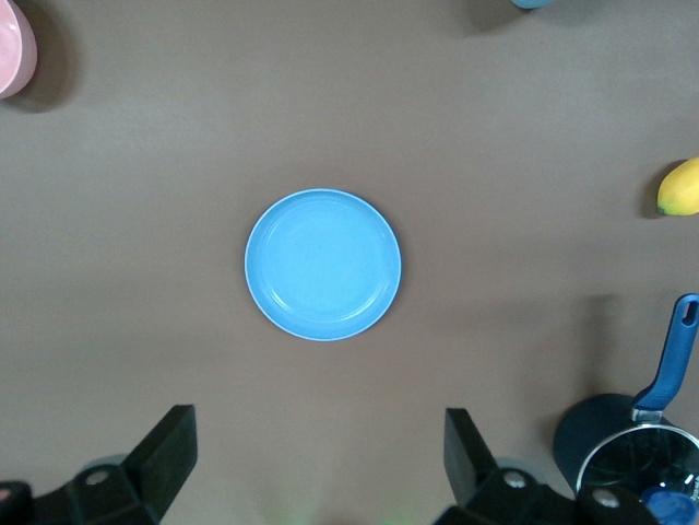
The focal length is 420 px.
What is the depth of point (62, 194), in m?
0.55
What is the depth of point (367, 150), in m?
0.53
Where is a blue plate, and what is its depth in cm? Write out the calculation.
Position in the image: (323, 265)
Edges: (245, 264), (401, 264)
Apparent size = 401 − 245 = 156 px
Actual size ≈ 20.1 cm
Distance from the camera = focal length × actual size / apparent size = 420 × 20.1 / 156 = 54.1 cm
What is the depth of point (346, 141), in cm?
52.5
